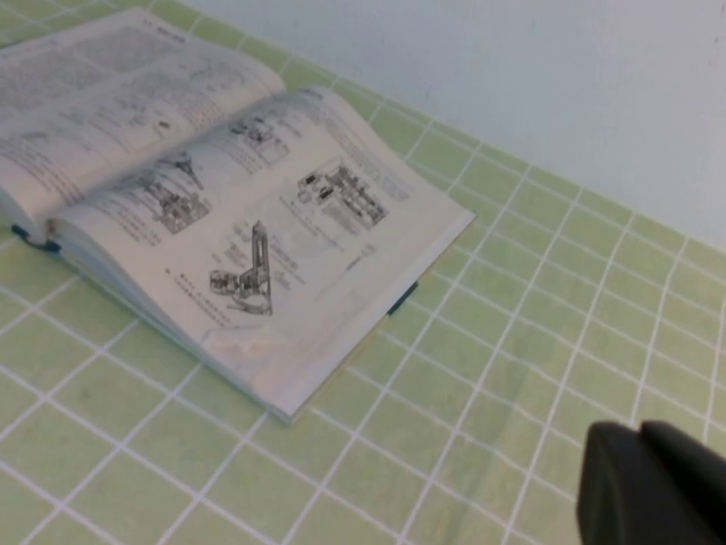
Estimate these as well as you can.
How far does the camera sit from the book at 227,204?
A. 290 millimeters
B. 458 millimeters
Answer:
B
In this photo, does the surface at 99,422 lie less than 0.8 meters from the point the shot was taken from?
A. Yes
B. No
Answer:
A
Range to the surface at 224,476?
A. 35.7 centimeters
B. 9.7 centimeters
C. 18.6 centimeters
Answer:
A
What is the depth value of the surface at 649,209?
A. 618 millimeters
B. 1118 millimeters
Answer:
A
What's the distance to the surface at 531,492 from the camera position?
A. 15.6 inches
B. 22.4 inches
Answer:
A
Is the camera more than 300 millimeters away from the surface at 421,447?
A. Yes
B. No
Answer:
A
